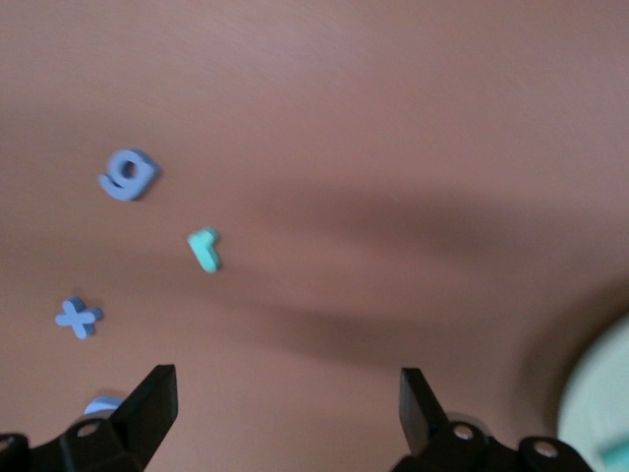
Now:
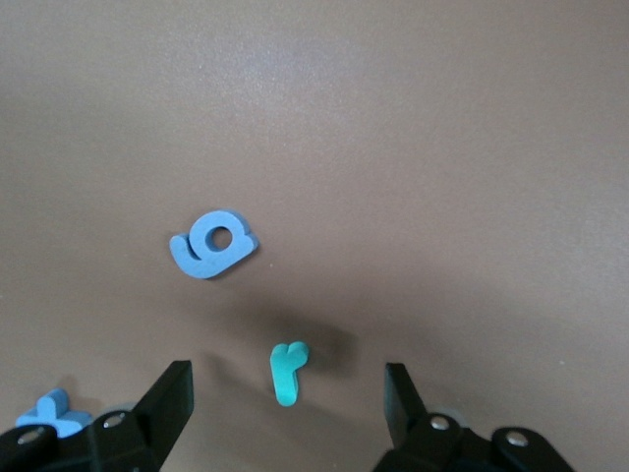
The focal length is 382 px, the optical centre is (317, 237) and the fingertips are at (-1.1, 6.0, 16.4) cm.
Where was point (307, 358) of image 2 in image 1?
[214, 236]
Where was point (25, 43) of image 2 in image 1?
out of view
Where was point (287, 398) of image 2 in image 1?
[210, 267]
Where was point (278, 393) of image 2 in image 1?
[202, 265]
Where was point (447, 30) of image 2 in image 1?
out of view
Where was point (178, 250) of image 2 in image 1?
[105, 184]
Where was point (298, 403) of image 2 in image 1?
[222, 269]
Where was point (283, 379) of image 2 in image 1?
[203, 254]
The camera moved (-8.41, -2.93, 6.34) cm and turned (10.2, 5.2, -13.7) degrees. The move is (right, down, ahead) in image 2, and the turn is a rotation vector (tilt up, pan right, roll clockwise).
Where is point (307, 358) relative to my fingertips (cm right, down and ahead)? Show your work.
In image 1: (214, 236)
Lens distortion: small
Corrected for the turn = (214, 236) rotated by (-10.2, -5.2, 13.7) degrees = (170, 275)
Parallax in x = 170 − 307 = -137 px
Pixels from centre = 170 − 317 = -147 px
Depth = (focal length × move right − pixels from centre × move ahead) / parallax = (382 × (-8.41) − (-147) × 6.34) / (-137) = (-3212.62 − (-931.98)) / (-137) = -2280.64 / (-137) = 16.6 cm
Right of the camera = (x − centre x) × depth / focal length = (307 − 317) × 16.6 / 382 = -0.4 cm
Down from the camera = (y − centre y) × depth / focal length = (358 − 237) × 16.6 / 382 = 5.3 cm
Offset = (right, down, depth) − fingertips = (-0.4, 5.3, 16.6) − (-1.1, 6.0, 16.4) = (0.7, -0.7, 0.2) cm
If I closed now, would that point be between the fingertips? yes
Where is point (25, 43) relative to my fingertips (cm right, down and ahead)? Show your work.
In image 1: out of view, so can't triangulate
Depth by eye ≈ 15.8 cm
Right of the camera = (x − centre x) × depth / focal length = (25 − 317) × 15.8 / 382 = -12.1 cm
Down from the camera = (y − centre y) × depth / focal length = (43 − 237) × 15.8 / 382 = -8.0 cm
Offset = (right, down, depth) − fingertips = (-12.1, -8.0, 15.8) − (-1.1, 6.0, 16.4) = (-11.0, -14.0, -0.6) cm
If I closed now, would that point be between the fingertips? no
